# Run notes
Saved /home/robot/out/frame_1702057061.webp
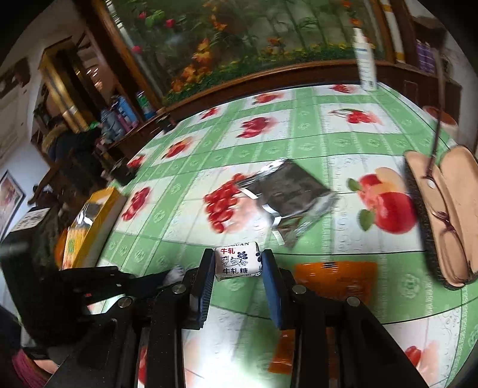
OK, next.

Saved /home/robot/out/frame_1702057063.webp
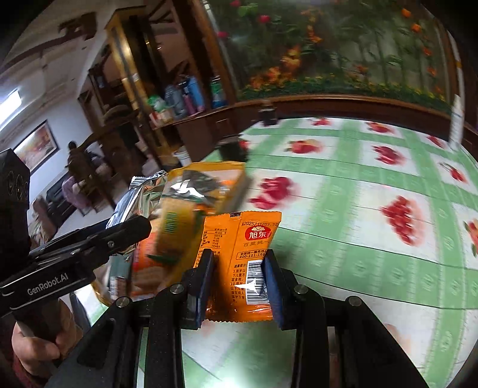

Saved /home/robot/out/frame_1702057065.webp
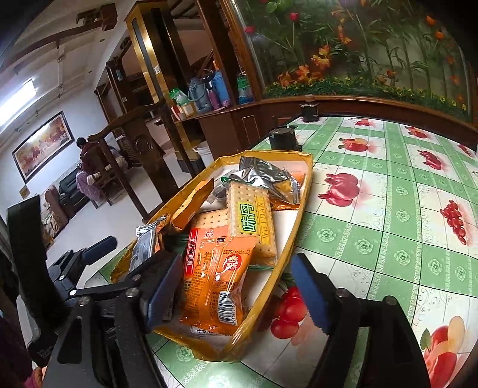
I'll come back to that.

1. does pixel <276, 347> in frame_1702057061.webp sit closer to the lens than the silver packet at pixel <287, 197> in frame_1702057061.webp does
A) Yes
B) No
A
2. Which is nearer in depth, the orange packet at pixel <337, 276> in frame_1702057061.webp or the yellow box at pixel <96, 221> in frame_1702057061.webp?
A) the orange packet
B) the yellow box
A
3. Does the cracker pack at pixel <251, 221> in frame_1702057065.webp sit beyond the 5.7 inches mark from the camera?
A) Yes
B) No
A
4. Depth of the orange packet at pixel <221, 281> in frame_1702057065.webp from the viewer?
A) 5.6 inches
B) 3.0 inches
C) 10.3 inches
A
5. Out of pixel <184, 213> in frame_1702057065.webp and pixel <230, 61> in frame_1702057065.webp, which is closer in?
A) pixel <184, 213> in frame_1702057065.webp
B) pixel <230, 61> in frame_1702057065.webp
A
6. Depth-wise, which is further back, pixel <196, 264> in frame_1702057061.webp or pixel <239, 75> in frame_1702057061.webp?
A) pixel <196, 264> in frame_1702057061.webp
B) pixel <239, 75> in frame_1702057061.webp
B
